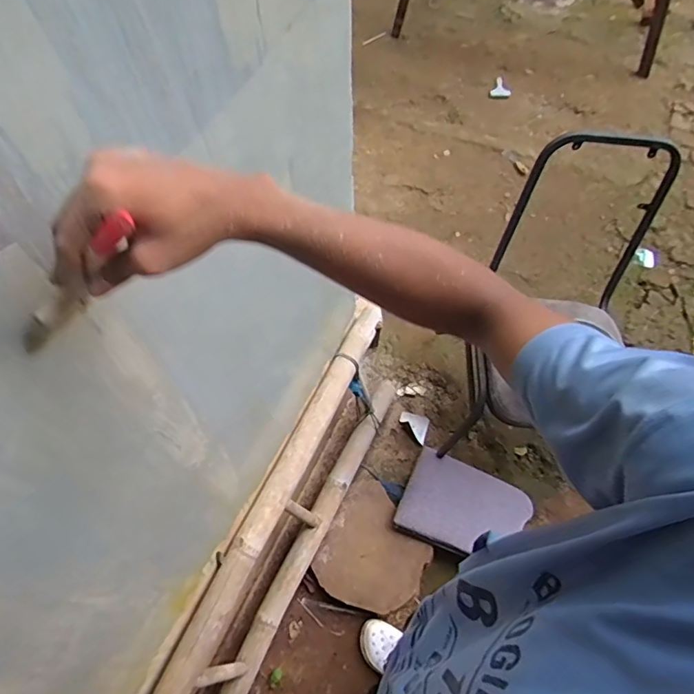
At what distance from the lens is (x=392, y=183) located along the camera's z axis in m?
2.303

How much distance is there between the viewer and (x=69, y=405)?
0.496 metres

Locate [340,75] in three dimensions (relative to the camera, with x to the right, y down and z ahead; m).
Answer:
(-0.010, -0.421, 0.782)

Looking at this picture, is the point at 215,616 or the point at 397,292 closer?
the point at 397,292

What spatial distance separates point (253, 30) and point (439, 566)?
4.522ft

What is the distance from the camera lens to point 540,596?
351 millimetres

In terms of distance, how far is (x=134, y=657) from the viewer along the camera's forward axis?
884 mm

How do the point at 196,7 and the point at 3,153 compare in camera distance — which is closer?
the point at 3,153

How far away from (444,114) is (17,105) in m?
2.536

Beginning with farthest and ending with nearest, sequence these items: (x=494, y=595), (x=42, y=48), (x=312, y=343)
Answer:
1. (x=312, y=343)
2. (x=494, y=595)
3. (x=42, y=48)

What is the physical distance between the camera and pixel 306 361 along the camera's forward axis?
4.035ft

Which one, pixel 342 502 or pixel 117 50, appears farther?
pixel 342 502

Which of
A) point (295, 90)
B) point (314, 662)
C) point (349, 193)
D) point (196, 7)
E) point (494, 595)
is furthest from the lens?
point (314, 662)

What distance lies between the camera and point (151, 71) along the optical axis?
43.4cm

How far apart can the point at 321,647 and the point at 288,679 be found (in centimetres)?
11.7

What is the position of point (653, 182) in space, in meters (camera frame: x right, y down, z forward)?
(1.315, -0.709, 2.165)

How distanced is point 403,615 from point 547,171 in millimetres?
2005

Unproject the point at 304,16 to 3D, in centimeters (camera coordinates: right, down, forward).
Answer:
(-5.2, -40.9, 62.5)

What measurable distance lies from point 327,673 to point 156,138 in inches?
56.05

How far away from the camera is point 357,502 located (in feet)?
5.060

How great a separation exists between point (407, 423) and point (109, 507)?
120.5 cm

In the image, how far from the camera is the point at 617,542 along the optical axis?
26.9 cm

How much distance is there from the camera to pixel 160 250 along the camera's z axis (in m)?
0.330
